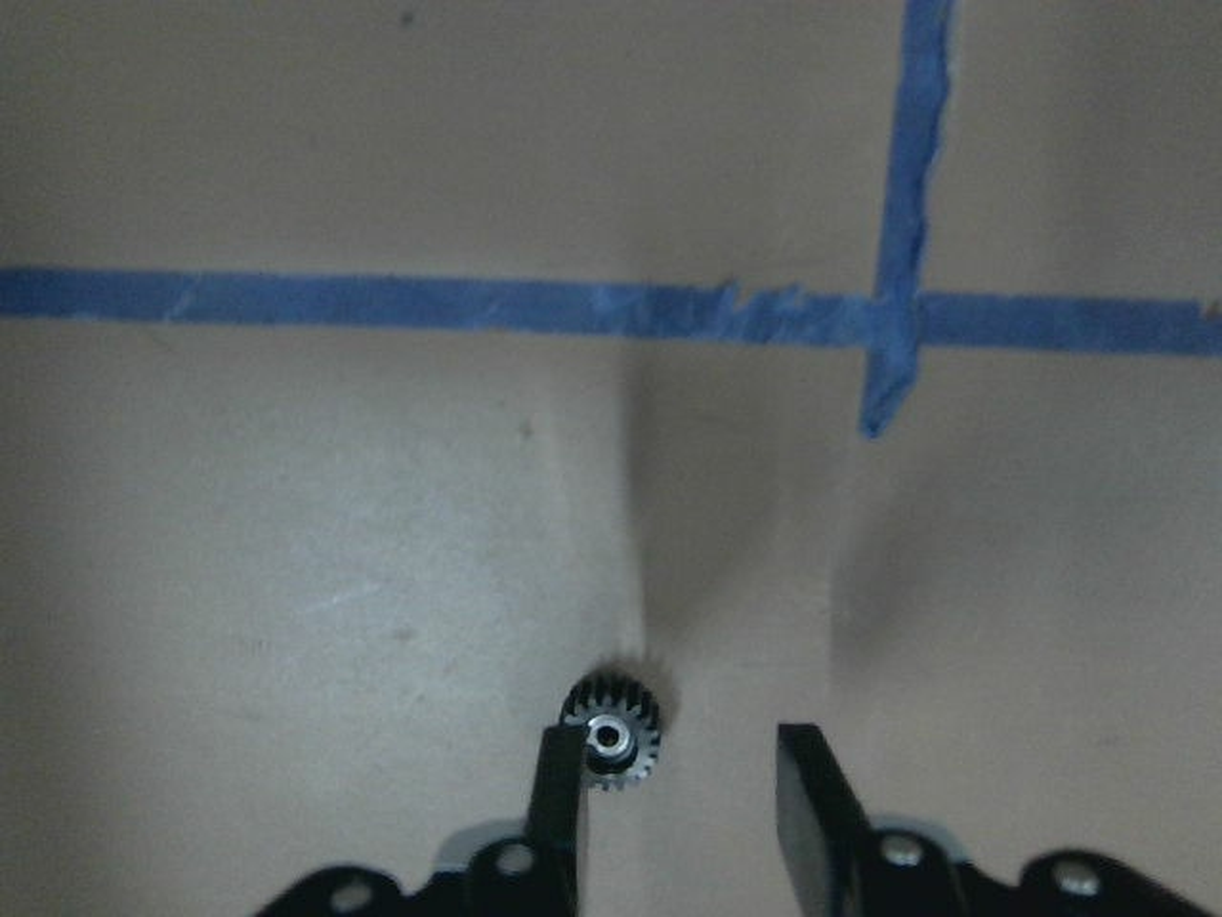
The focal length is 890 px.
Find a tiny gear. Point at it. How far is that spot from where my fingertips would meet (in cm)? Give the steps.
Where the fingertips would meet: at (680, 778), depth ≈ 16.0 cm
Tiny gear: at (613, 705), depth ≈ 18.3 cm
Forward = object depth - fingertip depth = 18.3 - 16.0 = 2.3 cm
Right of the fingertips ≈ -1.2 cm
Down from the fingertips ≈ -0.7 cm
Total distance = sqrt(forward^2 + right^2 + down^2) = sqrt(2.3^2 + (-1.2)^2 + (-0.7)^2) = 2.7 cm
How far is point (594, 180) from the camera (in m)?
0.167
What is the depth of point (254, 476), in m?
0.186
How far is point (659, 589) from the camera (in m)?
0.184
